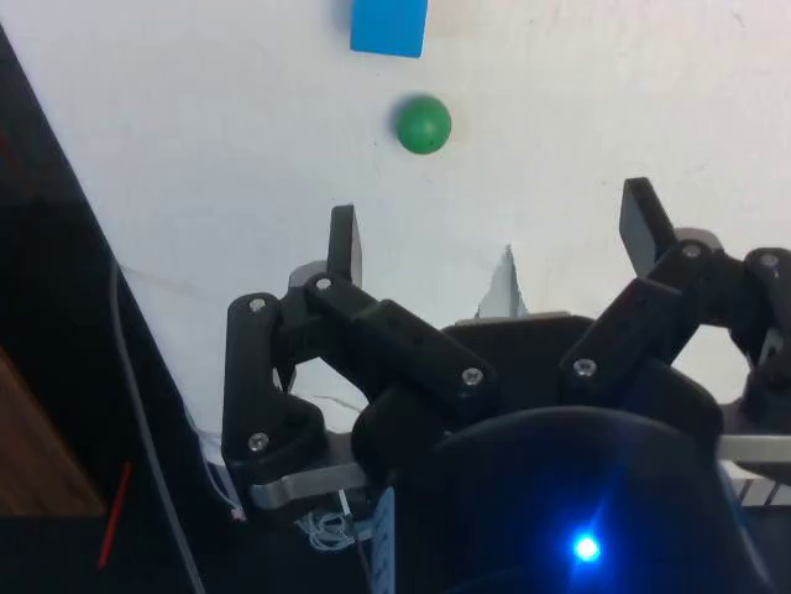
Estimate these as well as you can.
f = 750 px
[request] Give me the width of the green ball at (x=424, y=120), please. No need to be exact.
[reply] About 4 centimeters.
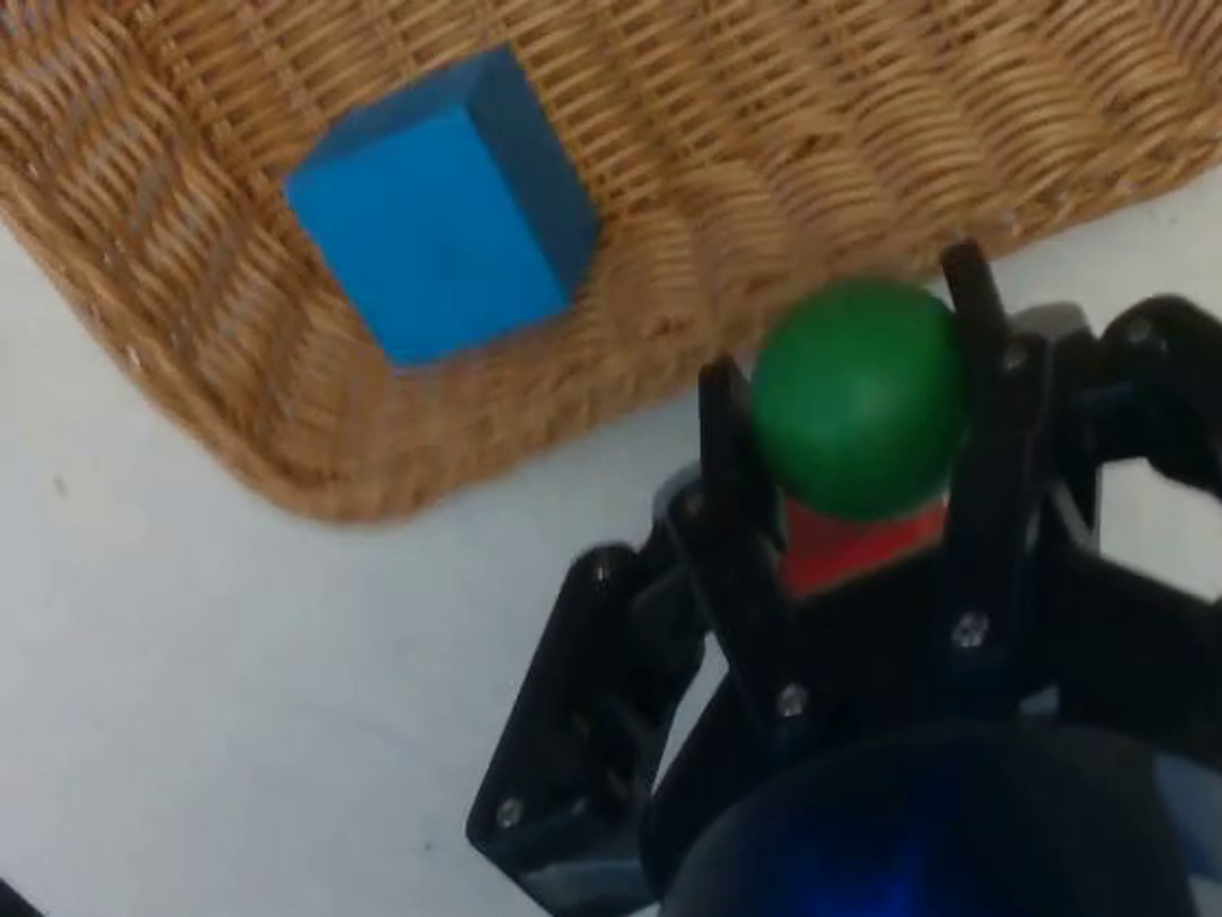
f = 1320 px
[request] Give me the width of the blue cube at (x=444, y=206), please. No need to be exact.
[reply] About 7 centimeters.
